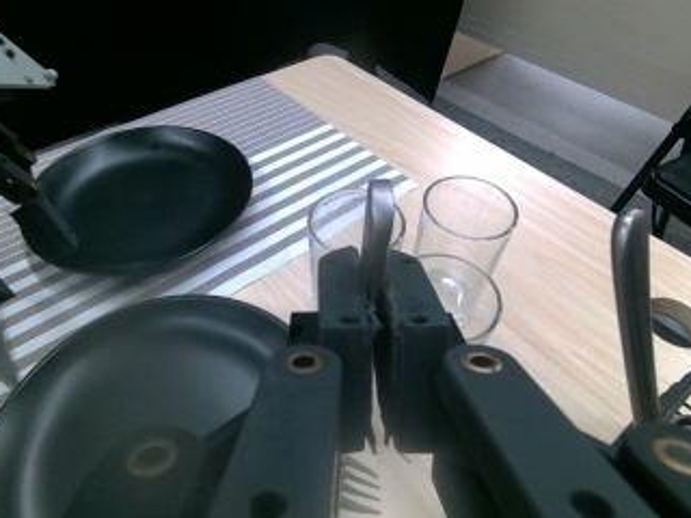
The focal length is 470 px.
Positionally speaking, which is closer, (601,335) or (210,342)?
(210,342)

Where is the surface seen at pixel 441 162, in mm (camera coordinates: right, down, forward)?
(106, -107, 526)

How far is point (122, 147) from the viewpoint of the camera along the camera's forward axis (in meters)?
0.486

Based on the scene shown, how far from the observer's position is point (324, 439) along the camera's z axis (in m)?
0.056

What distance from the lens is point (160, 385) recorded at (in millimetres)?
316

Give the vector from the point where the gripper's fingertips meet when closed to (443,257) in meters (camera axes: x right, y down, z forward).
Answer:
(0.054, -0.007, 0.168)

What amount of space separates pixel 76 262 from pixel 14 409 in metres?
0.139

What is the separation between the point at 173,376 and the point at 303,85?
448mm

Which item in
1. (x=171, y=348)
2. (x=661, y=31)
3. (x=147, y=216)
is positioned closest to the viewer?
(x=171, y=348)

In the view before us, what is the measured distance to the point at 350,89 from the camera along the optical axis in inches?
24.71

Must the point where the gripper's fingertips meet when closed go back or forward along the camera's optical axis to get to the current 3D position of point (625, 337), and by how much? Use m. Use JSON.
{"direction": "forward", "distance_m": 0.046}

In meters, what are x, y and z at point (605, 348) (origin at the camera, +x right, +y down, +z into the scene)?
(0.202, 0.070, 0.373)

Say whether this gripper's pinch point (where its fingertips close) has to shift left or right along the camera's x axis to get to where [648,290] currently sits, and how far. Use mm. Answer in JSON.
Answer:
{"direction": "right", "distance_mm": 93}

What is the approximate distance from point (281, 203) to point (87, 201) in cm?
18.9

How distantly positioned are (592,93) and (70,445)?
6.653 feet

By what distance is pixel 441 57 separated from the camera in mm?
1437

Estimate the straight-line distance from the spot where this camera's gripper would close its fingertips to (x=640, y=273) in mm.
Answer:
95

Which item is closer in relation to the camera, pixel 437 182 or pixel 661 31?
pixel 437 182

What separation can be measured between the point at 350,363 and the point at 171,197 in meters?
0.419

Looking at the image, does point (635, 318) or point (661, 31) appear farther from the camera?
point (661, 31)

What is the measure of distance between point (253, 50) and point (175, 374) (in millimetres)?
1483

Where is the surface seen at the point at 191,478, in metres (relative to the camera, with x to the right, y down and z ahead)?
(-0.017, 0.024, 0.051)

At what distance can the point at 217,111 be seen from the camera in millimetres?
579

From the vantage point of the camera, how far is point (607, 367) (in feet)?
1.186

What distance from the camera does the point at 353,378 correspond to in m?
0.082

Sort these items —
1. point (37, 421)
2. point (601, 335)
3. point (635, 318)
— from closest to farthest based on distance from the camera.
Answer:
1. point (635, 318)
2. point (37, 421)
3. point (601, 335)

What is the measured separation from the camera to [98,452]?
283 millimetres
